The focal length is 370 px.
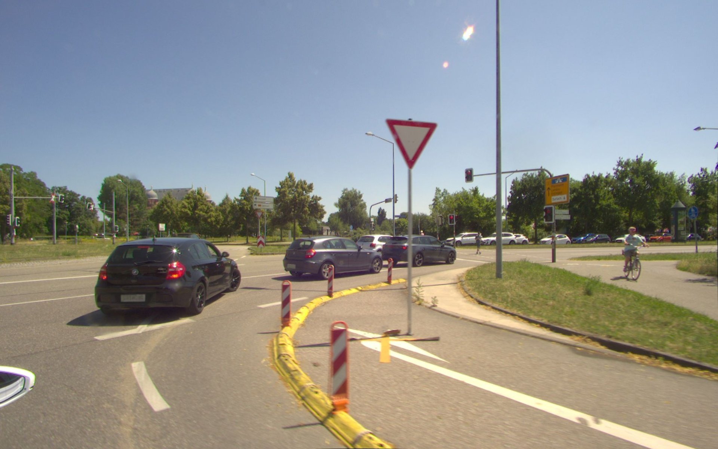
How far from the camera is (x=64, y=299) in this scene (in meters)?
8.10

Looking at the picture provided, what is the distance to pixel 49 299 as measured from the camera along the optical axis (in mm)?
8071

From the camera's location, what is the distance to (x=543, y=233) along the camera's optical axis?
6269cm

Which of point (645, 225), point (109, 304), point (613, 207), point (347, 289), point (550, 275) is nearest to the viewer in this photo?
point (109, 304)

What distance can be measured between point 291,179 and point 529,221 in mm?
40212

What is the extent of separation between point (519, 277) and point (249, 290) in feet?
29.0

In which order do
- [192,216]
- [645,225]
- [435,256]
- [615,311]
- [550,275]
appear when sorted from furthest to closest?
[645,225], [192,216], [435,256], [550,275], [615,311]

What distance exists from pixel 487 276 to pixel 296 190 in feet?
145

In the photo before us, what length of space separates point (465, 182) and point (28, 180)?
251 ft

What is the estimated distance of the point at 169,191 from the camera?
72.7 meters

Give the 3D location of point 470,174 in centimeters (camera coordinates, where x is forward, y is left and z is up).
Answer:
(2720, -824, 403)

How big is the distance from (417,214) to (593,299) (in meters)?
48.3

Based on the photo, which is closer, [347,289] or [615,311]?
[615,311]

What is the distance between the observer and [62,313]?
6806mm

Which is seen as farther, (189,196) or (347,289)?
(189,196)

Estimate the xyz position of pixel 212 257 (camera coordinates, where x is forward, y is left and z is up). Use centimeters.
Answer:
(812, 324, -55)

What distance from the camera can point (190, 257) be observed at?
271 inches

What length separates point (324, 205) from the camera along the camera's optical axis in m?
56.7

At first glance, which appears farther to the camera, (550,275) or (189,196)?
(189,196)

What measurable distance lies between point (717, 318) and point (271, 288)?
9837mm

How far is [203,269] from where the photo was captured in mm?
7192

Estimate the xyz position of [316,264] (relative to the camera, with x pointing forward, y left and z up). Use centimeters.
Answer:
(1193, 138, -105)

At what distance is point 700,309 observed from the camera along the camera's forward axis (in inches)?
310
